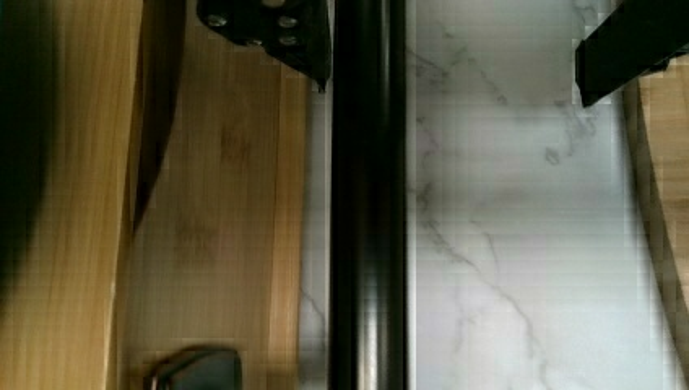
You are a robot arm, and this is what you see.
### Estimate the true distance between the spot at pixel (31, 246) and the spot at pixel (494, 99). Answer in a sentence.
I'd say 18.2 cm.

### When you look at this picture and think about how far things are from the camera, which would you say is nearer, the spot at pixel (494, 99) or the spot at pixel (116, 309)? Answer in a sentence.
That's the spot at pixel (116, 309).

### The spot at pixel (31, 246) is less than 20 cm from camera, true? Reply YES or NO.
YES

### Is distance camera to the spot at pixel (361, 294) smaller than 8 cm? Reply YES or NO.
NO

